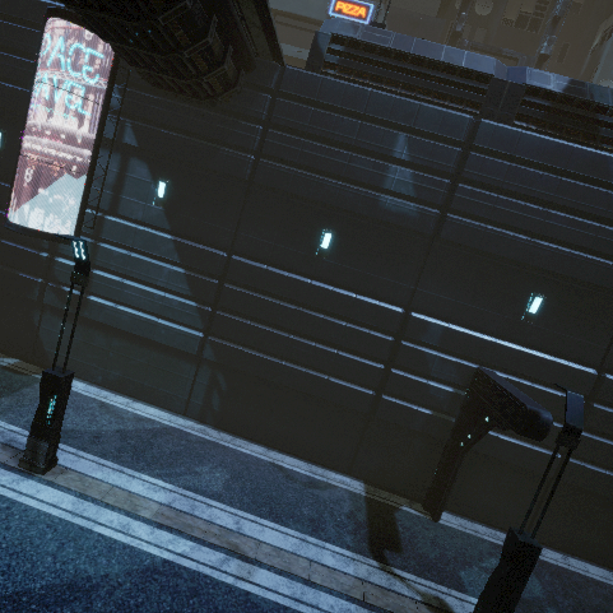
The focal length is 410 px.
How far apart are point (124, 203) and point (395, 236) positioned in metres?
9.02

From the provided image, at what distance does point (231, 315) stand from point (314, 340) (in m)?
2.87

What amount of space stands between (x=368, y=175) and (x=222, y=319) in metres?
6.51

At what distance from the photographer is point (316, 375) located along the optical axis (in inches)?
526

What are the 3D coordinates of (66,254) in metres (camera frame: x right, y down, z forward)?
(-8.22, -1.79, 13.58)

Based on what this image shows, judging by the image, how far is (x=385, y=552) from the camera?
1068cm

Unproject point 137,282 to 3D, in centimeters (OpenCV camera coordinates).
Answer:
(-583, -83, 1372)

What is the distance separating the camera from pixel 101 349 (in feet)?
46.3

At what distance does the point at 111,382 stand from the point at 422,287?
1116cm

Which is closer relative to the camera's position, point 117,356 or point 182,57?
point 182,57

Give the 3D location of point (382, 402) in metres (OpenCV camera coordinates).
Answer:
(2.44, 3.09, 13.30)

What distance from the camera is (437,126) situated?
12.2 m

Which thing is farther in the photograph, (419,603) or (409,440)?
(409,440)

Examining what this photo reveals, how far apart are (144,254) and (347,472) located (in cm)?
1008

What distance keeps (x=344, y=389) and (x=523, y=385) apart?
545 centimetres

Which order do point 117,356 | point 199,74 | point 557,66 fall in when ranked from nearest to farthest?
point 199,74 → point 117,356 → point 557,66

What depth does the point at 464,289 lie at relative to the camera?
1291cm

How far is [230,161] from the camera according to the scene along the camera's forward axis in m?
12.8

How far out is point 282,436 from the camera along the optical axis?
13929 mm

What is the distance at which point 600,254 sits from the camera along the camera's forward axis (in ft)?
40.5

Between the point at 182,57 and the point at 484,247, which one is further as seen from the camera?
the point at 484,247

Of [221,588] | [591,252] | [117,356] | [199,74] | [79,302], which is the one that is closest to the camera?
[221,588]

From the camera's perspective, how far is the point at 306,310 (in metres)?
13.2
